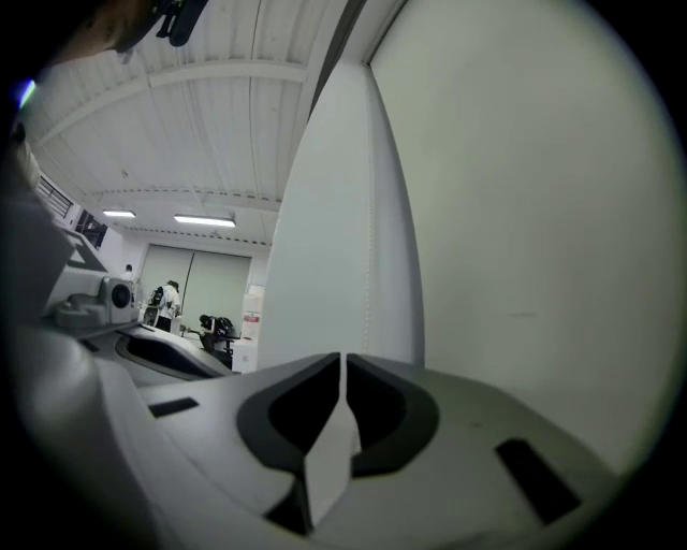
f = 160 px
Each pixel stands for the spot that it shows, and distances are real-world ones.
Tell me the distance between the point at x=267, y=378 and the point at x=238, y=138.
2.08 m
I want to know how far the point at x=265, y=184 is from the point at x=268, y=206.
0.40 m
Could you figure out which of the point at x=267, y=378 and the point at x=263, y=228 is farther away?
the point at x=263, y=228
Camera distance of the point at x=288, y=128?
1.17 m
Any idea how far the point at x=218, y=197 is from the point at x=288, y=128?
1.62 m
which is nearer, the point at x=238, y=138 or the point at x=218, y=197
the point at x=238, y=138
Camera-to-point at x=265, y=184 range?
1.88 m
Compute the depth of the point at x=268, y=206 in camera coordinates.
2.22 m
